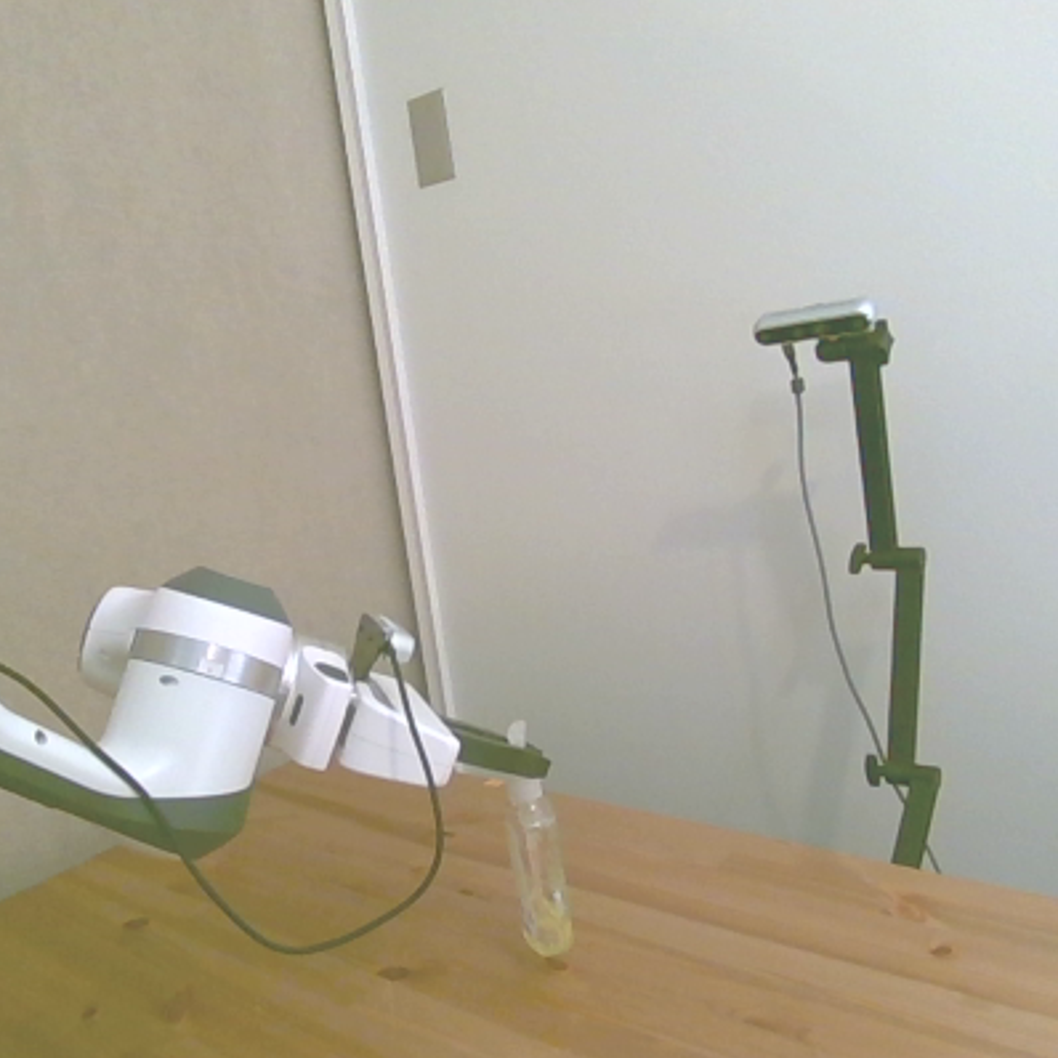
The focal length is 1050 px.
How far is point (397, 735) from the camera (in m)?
0.701
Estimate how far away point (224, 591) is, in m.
0.644
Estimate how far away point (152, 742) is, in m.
0.619
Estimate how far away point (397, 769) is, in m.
0.704
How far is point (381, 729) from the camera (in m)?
0.700
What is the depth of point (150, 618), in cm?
64.7
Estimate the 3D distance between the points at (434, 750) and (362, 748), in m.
0.048
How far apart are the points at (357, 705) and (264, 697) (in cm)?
7.3
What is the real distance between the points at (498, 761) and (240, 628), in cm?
25.3
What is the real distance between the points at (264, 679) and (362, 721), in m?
0.080
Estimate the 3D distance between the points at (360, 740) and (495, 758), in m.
0.141
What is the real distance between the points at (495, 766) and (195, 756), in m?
0.260
